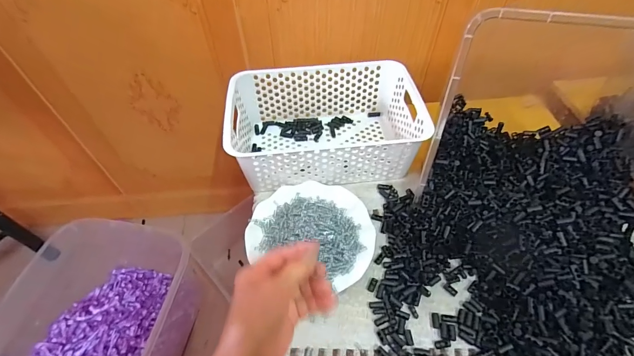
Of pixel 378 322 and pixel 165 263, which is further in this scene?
pixel 165 263

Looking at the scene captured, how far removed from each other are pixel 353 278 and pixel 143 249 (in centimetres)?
90.0

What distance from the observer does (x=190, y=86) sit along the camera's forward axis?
2.332 feet

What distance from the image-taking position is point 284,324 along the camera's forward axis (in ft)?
0.992

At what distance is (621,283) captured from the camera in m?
0.404

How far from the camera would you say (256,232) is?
47.2cm

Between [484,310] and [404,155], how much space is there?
0.236 meters

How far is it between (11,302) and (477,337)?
1.170 m

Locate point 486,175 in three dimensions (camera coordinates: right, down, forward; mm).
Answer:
(264, -5, 497)

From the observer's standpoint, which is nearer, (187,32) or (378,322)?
(378,322)

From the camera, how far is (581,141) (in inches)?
18.87

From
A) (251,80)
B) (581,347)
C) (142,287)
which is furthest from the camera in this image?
(142,287)

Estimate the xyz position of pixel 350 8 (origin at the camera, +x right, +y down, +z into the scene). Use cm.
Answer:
(6.3, -31.7, 59.8)

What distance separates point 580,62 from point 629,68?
0.246 ft

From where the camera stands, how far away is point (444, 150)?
0.486 metres

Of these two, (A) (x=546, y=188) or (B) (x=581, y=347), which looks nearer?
(B) (x=581, y=347)

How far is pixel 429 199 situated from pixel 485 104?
0.354m

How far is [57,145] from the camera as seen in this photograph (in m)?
0.826

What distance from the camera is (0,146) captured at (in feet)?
2.551

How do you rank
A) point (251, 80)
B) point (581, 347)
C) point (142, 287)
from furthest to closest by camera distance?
point (142, 287) → point (251, 80) → point (581, 347)

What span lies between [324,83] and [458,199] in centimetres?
31.2

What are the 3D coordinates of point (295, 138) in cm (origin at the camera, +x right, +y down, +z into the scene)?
(-4.1, -7.7, 61.7)

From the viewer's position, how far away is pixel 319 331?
15.98 inches
